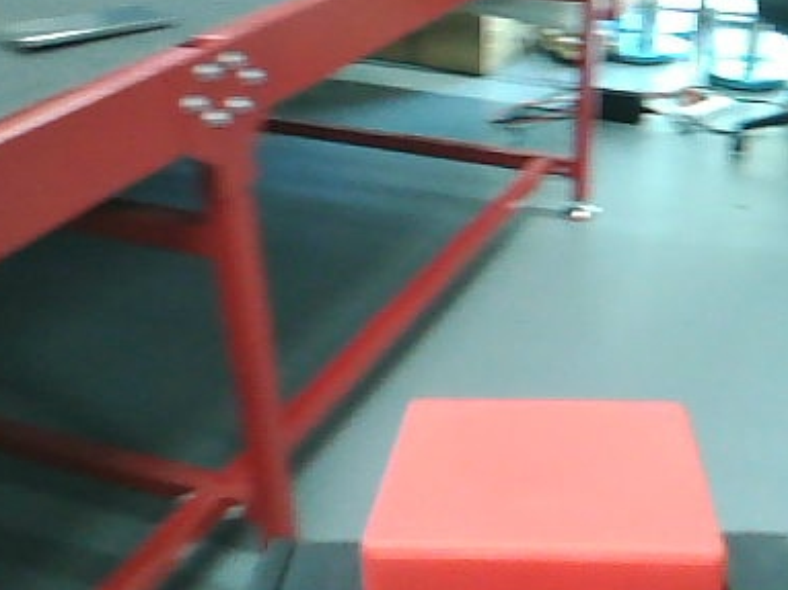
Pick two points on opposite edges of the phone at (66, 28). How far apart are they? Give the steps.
Real span ≈ 16.8 cm
Edge pixels: (1, 39), (164, 14)
Apparent span = √((164 − 1)² + (39 − 14)²) = 165 px
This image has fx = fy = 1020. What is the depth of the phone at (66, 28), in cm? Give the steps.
Depth = focal length × real span ÷ apparent span = 1020 × 16.8 ÷ 165 = 103.9 cm
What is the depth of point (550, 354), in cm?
186.1
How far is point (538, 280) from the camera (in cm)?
212.6
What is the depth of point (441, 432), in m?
0.113
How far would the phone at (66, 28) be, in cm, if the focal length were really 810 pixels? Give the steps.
Depth = focal length × real span ÷ apparent span = 810 × 16.8 ÷ 165 = 82.5 cm
